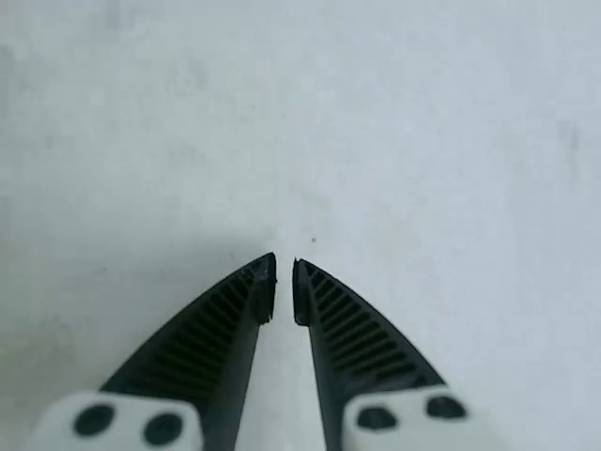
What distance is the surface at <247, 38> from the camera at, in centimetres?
About 18.6 cm from the camera.
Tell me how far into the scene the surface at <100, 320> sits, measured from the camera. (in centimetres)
I'd say 16.0 cm.
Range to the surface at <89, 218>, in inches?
About 6.5 in from the camera.
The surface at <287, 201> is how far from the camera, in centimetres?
Maybe 18.2 cm.
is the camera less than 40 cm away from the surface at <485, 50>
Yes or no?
yes
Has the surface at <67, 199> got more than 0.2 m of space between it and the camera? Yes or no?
no
